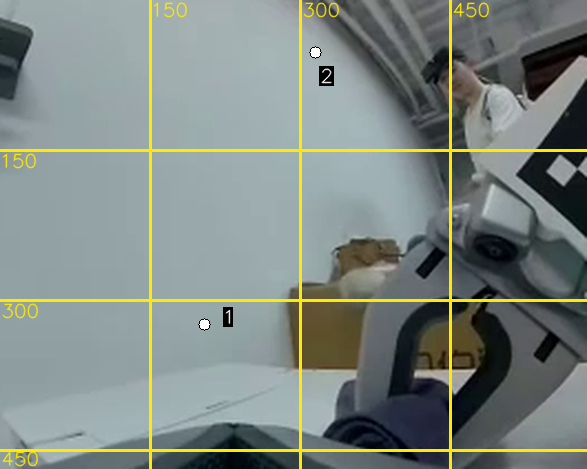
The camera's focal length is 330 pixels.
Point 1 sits 70 centimeters from the camera.
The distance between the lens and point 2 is 167 centimeters.
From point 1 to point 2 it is 154 centimeters.
